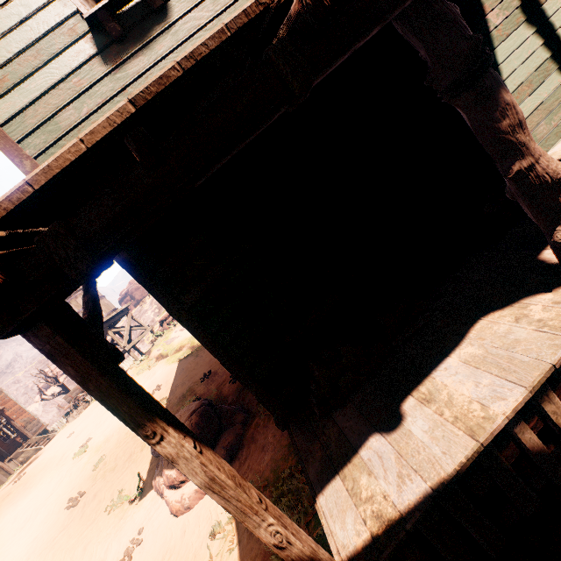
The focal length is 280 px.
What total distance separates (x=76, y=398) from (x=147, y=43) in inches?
889

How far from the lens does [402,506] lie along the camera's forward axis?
1910 millimetres

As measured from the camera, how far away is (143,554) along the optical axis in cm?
548

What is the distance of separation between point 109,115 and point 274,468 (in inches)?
209

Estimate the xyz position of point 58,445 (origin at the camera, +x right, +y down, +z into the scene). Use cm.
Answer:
(-1186, 882, 1498)

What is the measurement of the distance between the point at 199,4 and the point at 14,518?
53.5ft

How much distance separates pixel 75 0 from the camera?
298 cm

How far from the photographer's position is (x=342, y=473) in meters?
2.46

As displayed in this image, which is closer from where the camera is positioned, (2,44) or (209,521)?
(2,44)

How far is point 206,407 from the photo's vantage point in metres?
7.03

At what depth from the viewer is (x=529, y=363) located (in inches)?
81.3

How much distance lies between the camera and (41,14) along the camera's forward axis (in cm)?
297

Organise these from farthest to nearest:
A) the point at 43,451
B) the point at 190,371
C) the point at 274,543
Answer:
the point at 43,451 → the point at 190,371 → the point at 274,543

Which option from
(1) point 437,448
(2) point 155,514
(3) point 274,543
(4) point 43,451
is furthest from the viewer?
(4) point 43,451

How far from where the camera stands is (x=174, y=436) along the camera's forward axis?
161 cm

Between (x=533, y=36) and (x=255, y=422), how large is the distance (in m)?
8.37

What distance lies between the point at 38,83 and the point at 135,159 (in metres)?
2.53

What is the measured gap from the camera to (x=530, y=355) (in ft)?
6.86

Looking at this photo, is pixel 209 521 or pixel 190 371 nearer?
pixel 209 521

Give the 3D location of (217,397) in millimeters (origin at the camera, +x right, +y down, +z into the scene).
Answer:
(-2116, 3950, 9469)

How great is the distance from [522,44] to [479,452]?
219 inches

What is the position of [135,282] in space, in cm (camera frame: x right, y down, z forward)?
(-2592, 39, 5012)

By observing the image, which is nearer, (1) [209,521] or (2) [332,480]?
(2) [332,480]
